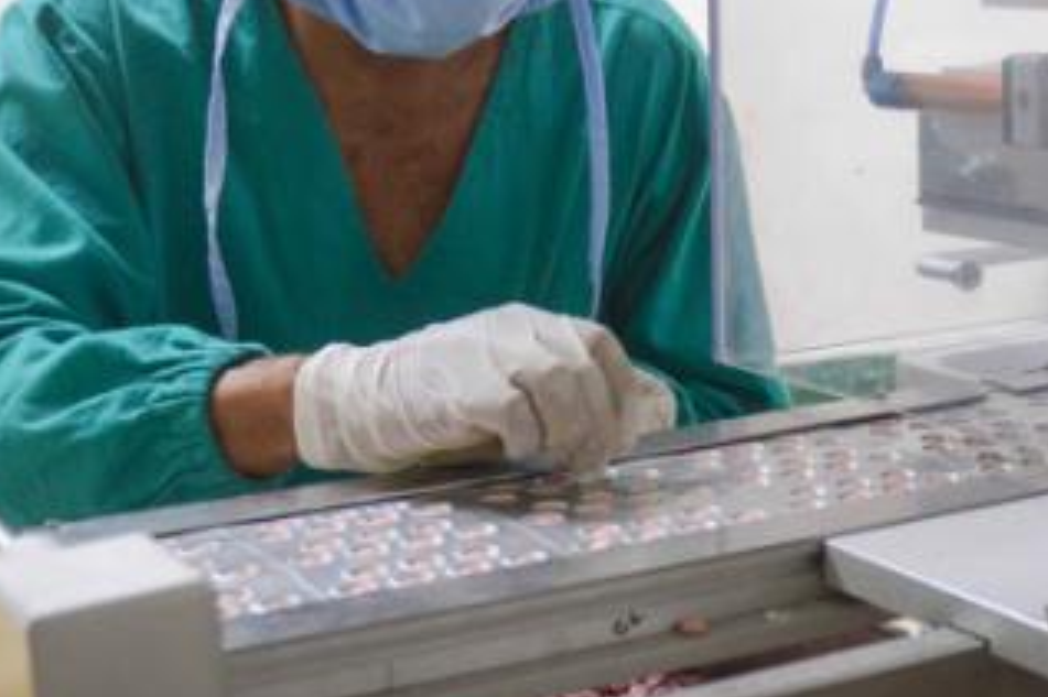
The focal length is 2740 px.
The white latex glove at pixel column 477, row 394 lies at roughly 5 ft from the camera.
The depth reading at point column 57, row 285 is 5 ft.
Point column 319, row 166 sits 6 ft from the camera.
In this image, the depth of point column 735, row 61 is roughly 5 ft.
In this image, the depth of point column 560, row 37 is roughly 6 ft.
